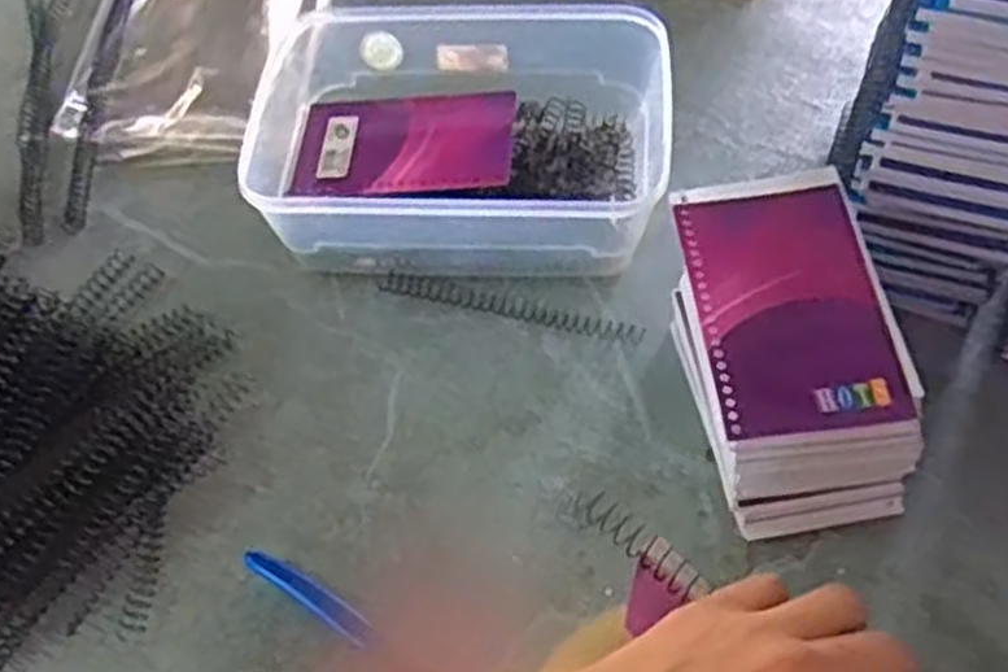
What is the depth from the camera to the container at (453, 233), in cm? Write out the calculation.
Edges: (240, 147), (672, 145)
Actual size across the line of sight ≈ 26.2 cm
Apparent size = √((672 - 240)² + (147 - 145)²) = 432 px
Focal length ≈ 970 px
Distance = focal length · actual size / apparent size = 970 · 26.2 / 432 = 58.8 cm
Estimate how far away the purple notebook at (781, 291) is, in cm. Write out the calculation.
Edges: (770, 187), (825, 432)
Actual size across the line of sight ≈ 11.4 cm
Apparent size = √((825 - 770)² + (432 - 187)²) = 251 px
Distance = focal length · actual size / apparent size = 970 · 11.4 / 251 = 44.1 cm
